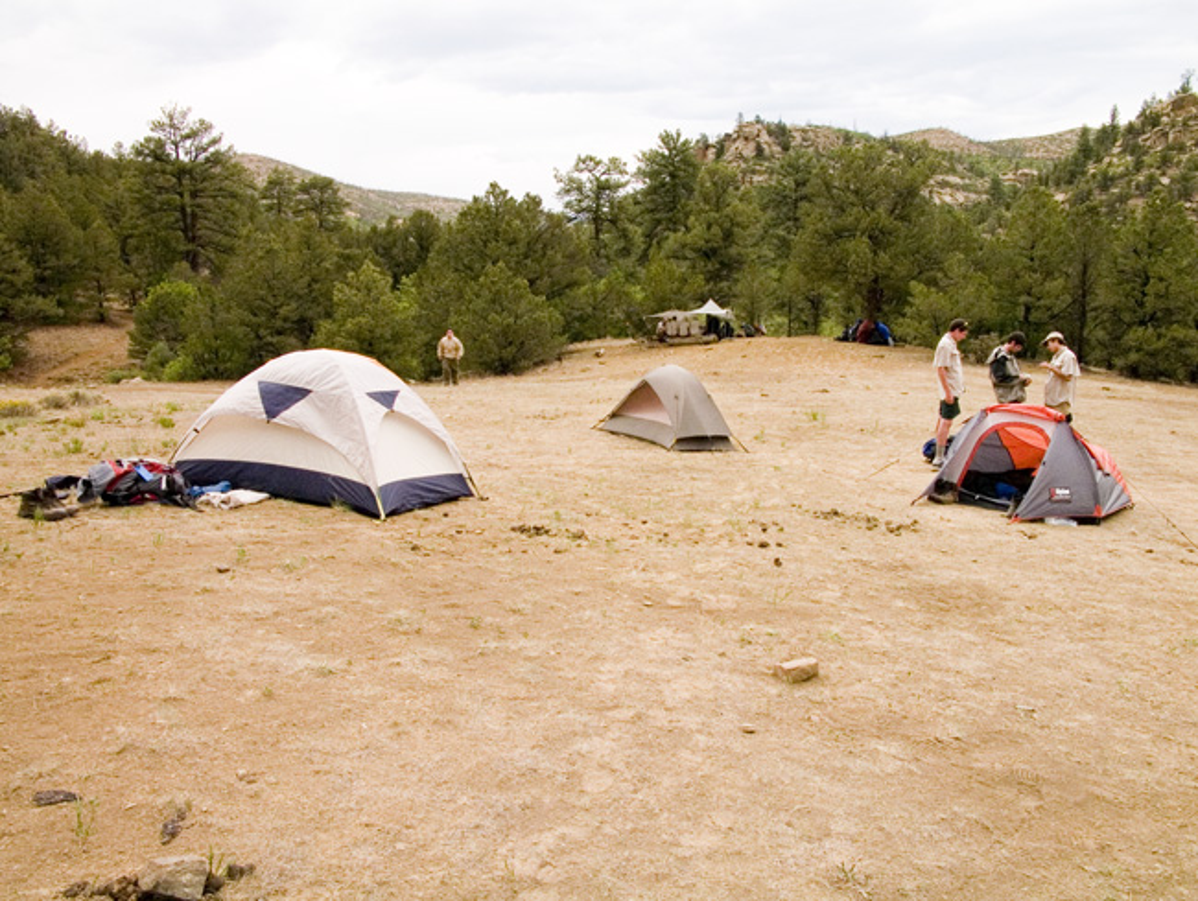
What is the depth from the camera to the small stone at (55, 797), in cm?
364.5
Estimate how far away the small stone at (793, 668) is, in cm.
524.6
